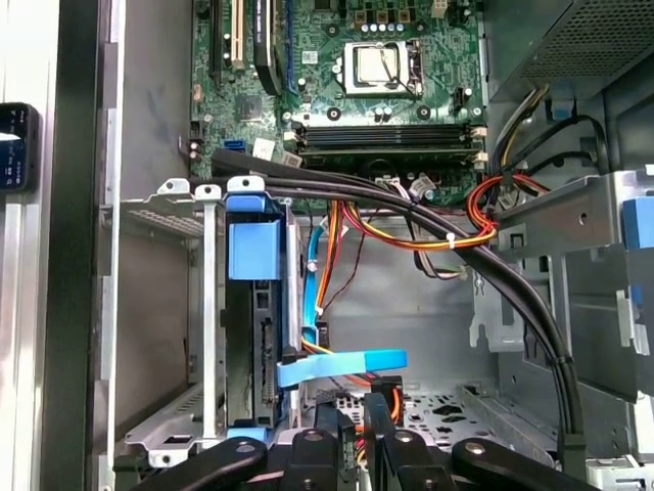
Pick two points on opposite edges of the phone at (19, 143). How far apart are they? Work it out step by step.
Physical size: about 7.7 cm
Edge pixels: (19, 103), (19, 191)
Apparent size = 191 - 103 = 88 px
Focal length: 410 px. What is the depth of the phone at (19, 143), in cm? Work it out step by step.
Depth = focal length * physical size / apparent size = 410 * 7.7 / 88 = 35.9 cm
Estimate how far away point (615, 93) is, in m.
0.331
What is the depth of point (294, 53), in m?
0.340
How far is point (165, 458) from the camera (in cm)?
17.7
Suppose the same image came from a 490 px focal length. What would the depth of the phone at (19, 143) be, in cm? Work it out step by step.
Depth = focal length * physical size / apparent size = 490 * 7.7 / 88 = 42.9 cm
